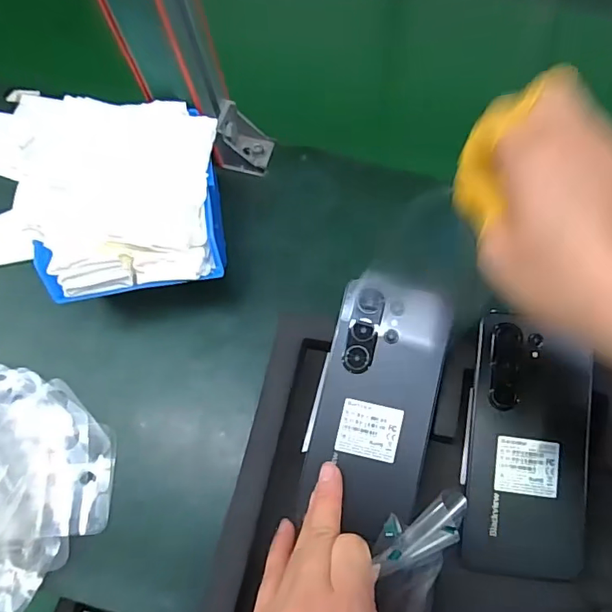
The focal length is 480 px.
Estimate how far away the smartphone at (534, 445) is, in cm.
31.9
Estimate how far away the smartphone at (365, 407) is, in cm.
32.6
